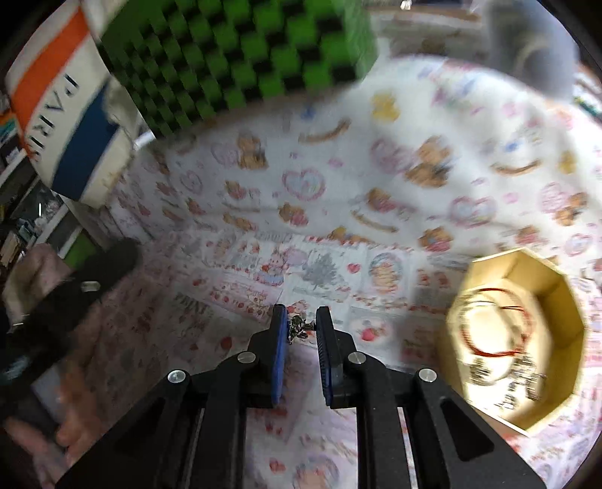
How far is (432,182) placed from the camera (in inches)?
5.11

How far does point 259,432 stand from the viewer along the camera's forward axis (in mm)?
121

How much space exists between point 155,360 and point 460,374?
245 mm

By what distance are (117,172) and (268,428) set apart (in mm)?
343

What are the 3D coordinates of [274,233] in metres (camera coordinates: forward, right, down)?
(0.240, -0.028, -0.021)

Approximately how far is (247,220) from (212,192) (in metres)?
0.049

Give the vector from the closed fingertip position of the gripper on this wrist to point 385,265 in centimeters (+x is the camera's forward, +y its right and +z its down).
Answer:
(5.3, 6.9, -2.7)

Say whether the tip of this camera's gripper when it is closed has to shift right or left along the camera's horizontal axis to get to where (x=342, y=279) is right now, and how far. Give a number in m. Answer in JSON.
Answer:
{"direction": "right", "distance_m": 0.033}

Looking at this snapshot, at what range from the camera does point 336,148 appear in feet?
0.461

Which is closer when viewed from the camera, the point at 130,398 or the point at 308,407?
the point at 308,407

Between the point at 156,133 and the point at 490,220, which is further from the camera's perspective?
the point at 156,133

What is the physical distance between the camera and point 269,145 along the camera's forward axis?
0.513ft

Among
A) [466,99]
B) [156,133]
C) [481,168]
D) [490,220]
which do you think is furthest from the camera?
[156,133]

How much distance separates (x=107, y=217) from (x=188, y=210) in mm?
326

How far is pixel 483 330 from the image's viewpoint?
12.1 centimetres

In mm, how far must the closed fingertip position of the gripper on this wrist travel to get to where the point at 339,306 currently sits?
51

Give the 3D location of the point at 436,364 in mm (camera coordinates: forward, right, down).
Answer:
(121, 89, 73)

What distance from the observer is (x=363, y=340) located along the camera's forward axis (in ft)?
0.491

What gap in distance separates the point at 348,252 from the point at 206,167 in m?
0.154

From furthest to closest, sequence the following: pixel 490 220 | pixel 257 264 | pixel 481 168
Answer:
1. pixel 257 264
2. pixel 490 220
3. pixel 481 168

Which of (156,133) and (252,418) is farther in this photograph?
(156,133)

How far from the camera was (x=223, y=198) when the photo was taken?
22.5cm

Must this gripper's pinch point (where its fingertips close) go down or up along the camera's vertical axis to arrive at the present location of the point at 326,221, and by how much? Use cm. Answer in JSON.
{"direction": "up", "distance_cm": 6.5}

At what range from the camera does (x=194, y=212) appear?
10.57 inches

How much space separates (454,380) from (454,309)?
0.135 feet

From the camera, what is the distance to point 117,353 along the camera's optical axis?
0.637ft

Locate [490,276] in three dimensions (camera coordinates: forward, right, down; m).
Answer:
(0.133, 0.144, 0.017)
